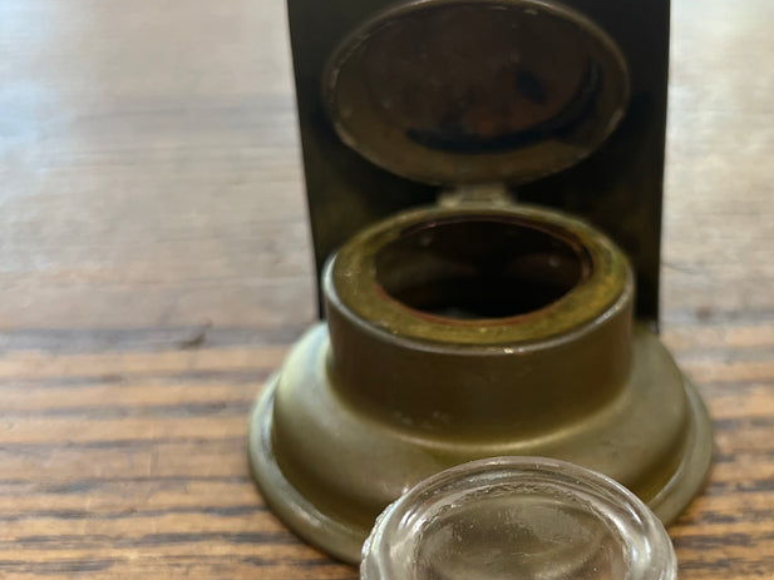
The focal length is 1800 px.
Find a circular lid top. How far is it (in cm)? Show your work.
Location: (477, 88)
Opposite edges: (324, 90), (629, 85)
Size in the image = sqrt((629 - 324)**2 + (90 - 85)**2) = 305 px
Real size ~ 5.1 cm
Distance = focal length * real size / size in the image = 1800 * 5.1 / 305 = 30.1 cm
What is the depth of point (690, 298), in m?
0.362
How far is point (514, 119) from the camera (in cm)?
30.8
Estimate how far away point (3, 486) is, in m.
0.305
